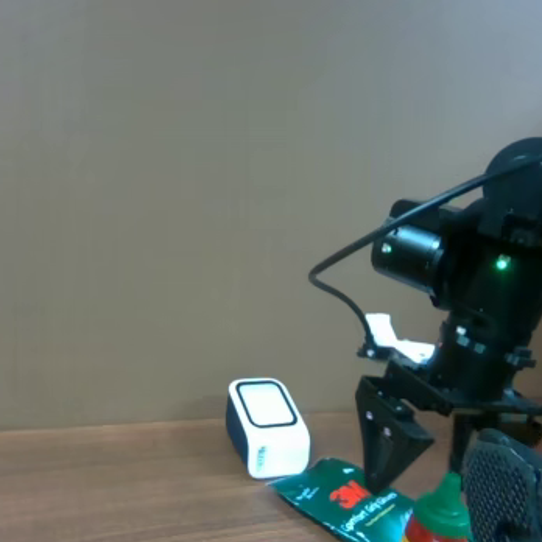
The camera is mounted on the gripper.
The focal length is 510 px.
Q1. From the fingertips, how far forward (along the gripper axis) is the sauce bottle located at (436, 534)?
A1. About 20 cm.

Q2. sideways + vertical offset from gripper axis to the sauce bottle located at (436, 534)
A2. Go 19 cm right and 29 cm down.

